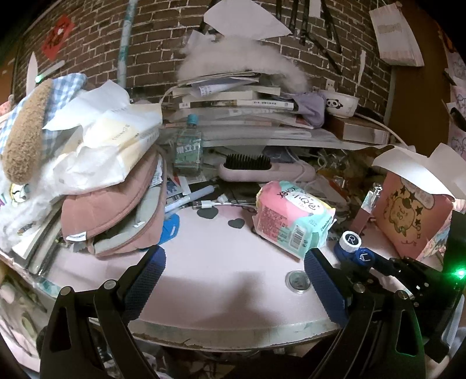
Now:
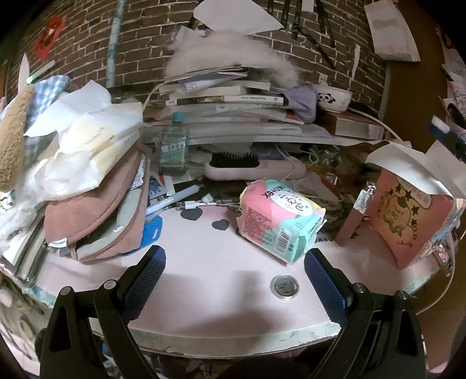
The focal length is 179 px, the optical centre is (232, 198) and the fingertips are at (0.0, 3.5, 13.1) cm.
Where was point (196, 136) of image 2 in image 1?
[210, 138]
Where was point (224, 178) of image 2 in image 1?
[237, 180]
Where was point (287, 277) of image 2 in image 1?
[301, 272]
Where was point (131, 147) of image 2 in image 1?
[151, 146]
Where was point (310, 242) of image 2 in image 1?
[322, 239]
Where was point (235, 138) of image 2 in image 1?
[248, 141]
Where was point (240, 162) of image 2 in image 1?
[253, 164]
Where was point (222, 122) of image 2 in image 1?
[235, 125]
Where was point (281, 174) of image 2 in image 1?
[291, 177]
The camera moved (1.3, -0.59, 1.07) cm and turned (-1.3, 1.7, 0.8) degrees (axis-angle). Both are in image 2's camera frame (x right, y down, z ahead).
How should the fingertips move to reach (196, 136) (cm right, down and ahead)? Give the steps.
In image 1: (210, 138)
Lens distortion: small
Without the rotation = (210, 138) rotated by (1.3, -1.7, -0.8) degrees = (204, 134)
Disparity in x = 204 − 196 = 8 px, too small to triangulate
Depth ≈ 31.4 cm
Right of the camera ≈ -6.8 cm
Down from the camera ≈ -11.7 cm
Offset = (right, down, depth) − fingertips = (-6.8, -11.7, 31.4) − (0.0, 3.5, 13.1) = (-6.8, -15.2, 18.3) cm
Is that point where the fingertips would close? no
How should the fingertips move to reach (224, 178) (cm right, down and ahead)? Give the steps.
In image 1: (237, 180)
Lens distortion: small
Without the rotation = (237, 180) rotated by (1.3, -1.7, -0.8) degrees = (231, 176)
Disparity in x = 231 − 224 = 7 px, too small to triangulate
Depth ≈ 29.1 cm
Right of the camera = (x − centre x) × depth / focal length = (224 − 232) × 29.1 / 179 = -1.3 cm
Down from the camera = (y − centre y) × depth / focal length = (178 − 198) × 29.1 / 179 = -3.3 cm
Offset = (right, down, depth) − fingertips = (-1.3, -3.3, 29.1) − (0.0, 3.5, 13.1) = (-1.3, -6.8, 16.0) cm
Is that point where the fingertips would close? no
